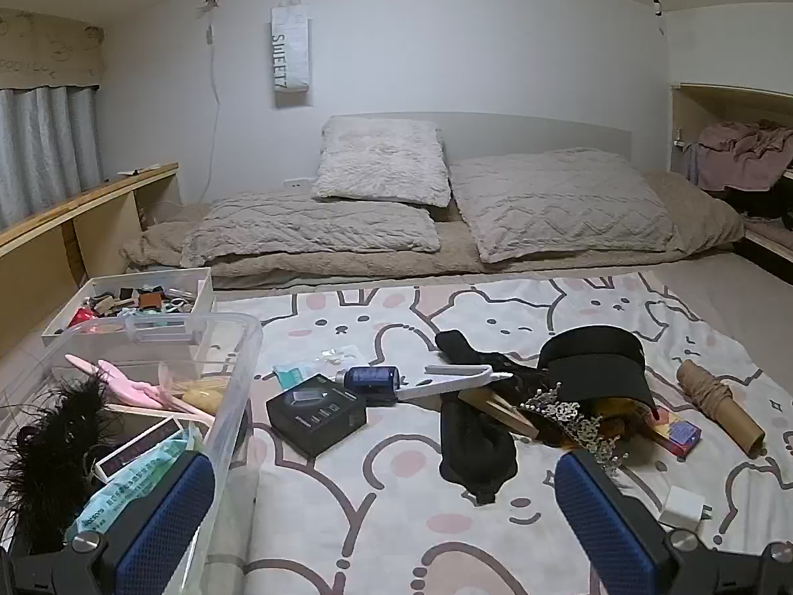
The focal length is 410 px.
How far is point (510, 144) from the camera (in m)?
1.285
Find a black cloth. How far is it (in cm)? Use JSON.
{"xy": [477, 447], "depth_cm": 48.5}
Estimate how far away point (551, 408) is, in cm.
47.9
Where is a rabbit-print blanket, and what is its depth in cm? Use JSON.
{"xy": [385, 546], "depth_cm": 37.9}
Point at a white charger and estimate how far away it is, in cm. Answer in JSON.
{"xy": [683, 510], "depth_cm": 33.2}
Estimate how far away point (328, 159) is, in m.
1.089
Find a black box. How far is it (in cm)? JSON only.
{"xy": [316, 417], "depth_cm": 51.4}
